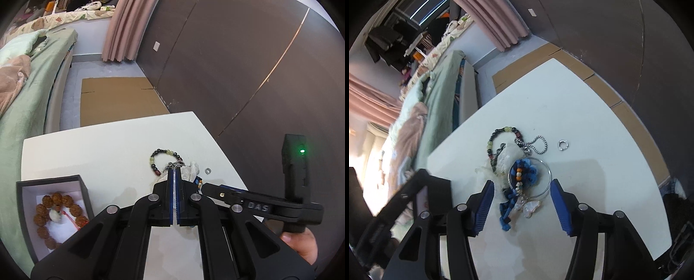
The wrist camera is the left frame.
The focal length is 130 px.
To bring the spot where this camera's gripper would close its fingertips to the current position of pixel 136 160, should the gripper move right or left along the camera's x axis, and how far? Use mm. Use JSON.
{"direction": "left", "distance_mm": 64}

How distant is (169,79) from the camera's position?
101.5 cm

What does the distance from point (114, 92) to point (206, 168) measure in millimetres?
1010

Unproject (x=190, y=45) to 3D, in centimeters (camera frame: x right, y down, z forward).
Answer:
(12.8, -64.4, 76.0)

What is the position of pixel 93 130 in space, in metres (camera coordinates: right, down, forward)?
(-0.153, -0.015, 0.225)

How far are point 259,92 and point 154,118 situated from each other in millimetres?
516

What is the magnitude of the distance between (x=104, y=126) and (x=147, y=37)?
1471mm

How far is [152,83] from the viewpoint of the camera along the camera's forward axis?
1.245 meters

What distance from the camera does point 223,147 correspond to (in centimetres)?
72.6

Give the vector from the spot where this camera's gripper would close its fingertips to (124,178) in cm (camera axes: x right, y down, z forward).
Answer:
(-7.8, 3.1, 6.8)

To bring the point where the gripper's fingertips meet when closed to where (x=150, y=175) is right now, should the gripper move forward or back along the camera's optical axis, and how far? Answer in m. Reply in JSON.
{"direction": "forward", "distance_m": 0.091}

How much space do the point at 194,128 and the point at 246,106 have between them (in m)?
0.408

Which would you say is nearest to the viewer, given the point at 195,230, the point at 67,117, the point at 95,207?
the point at 95,207

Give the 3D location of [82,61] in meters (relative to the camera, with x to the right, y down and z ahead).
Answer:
(-1.072, -0.918, 1.115)

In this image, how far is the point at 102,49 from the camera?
115.2cm

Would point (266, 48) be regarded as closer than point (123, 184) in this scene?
No

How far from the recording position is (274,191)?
0.483 m

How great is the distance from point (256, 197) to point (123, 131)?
246 mm

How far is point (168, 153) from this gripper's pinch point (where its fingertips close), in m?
0.133

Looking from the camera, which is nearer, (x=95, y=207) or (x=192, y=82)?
(x=95, y=207)

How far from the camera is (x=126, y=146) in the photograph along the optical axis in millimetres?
237

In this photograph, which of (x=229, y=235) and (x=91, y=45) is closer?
(x=229, y=235)

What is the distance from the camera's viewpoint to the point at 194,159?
27.9 cm

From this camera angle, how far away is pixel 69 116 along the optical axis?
0.688 metres

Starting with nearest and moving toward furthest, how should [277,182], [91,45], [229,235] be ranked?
[229,235] → [277,182] → [91,45]

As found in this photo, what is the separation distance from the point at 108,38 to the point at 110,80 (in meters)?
0.514

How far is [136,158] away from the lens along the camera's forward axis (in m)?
0.230
